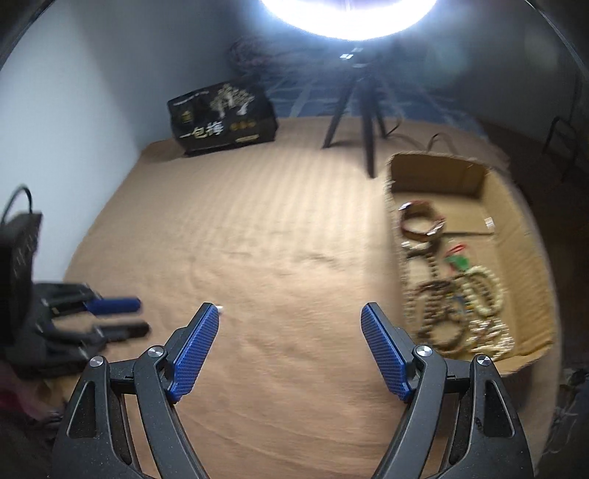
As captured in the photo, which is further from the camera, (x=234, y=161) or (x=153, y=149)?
(x=153, y=149)

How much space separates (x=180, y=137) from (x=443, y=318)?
0.585m

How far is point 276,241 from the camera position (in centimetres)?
28.9

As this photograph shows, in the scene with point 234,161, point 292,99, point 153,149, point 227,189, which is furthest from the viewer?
point 292,99

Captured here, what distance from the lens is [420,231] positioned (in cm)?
24.3

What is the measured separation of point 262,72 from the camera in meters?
0.864

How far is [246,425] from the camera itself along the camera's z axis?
0.166 meters

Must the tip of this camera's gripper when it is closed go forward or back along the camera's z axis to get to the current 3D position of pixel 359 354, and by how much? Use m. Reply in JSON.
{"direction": "forward", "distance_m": 0.061}

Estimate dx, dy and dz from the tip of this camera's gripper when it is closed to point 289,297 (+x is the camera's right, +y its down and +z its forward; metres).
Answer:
(-0.002, 0.020, 0.111)

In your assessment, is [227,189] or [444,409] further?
[227,189]

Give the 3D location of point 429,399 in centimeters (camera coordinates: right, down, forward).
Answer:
(4.1, 4.6, 4.6)

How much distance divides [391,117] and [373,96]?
17.5 cm

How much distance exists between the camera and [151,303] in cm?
27.0

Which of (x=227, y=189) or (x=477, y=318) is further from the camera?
(x=227, y=189)

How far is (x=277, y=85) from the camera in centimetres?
76.3

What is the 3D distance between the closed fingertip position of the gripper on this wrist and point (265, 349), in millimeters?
110

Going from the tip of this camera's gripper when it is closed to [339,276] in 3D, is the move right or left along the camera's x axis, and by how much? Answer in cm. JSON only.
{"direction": "right", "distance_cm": 5.4}

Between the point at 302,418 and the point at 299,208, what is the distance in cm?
26.0

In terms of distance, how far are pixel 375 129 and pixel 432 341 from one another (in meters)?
0.417

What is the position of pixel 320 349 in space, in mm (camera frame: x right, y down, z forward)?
(30, 101, 201)

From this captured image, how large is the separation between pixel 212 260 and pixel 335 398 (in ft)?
0.735

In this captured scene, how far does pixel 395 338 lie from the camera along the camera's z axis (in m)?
0.079

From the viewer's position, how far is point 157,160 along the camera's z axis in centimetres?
53.2

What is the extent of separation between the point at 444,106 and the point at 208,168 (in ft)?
2.337

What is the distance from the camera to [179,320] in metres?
0.247

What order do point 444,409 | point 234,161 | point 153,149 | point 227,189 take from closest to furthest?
point 444,409 < point 227,189 < point 234,161 < point 153,149

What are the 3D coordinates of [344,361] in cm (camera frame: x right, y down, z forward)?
(5.2, 11.0, 19.0)
